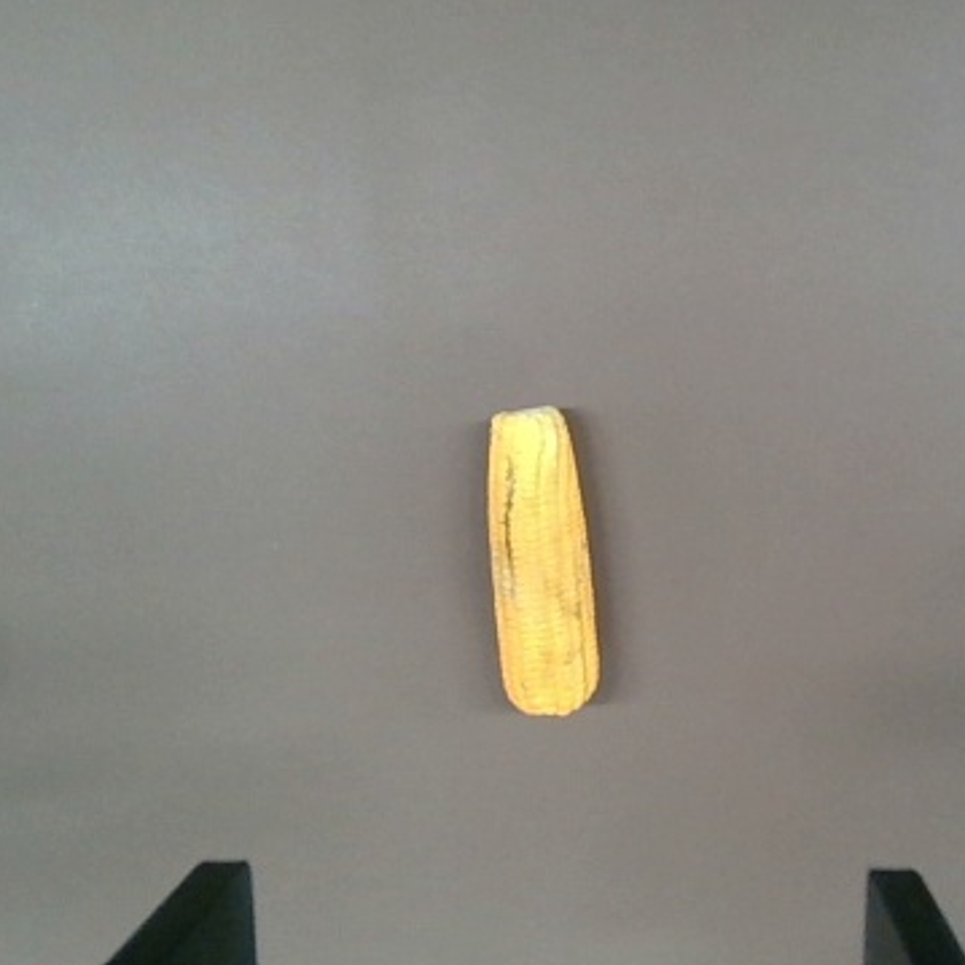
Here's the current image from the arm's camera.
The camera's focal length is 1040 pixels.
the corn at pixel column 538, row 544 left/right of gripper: Left
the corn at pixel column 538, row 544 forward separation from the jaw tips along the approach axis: 34.3 cm
